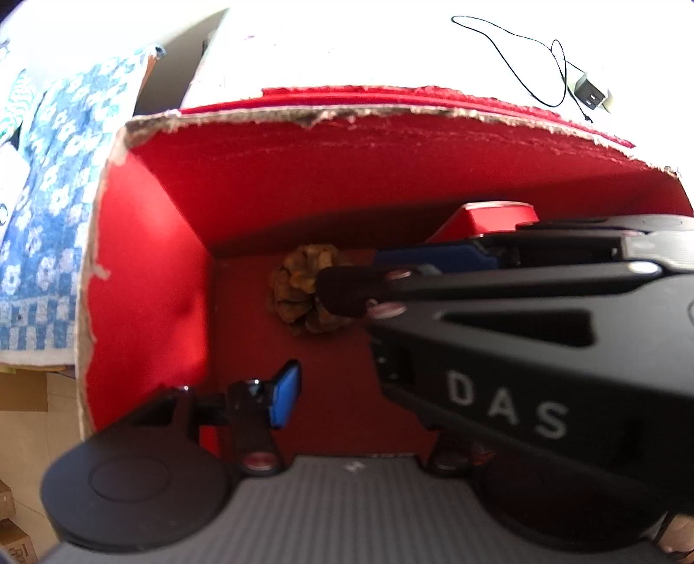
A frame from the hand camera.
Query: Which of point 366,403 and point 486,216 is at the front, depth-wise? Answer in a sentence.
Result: Point 486,216 is closer to the camera.
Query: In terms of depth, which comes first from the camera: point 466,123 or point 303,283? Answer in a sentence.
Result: I'd say point 466,123.
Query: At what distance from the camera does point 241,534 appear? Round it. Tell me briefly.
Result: About 4 cm from the camera.
